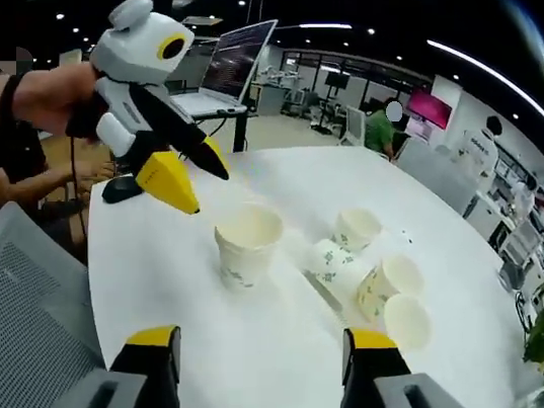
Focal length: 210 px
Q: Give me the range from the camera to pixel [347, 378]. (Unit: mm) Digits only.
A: 66
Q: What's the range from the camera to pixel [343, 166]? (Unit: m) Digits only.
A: 0.722
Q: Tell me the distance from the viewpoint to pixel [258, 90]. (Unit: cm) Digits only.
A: 401.6
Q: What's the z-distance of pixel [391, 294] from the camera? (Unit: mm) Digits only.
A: 206
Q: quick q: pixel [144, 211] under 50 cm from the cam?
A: Yes
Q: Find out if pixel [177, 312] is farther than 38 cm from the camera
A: No
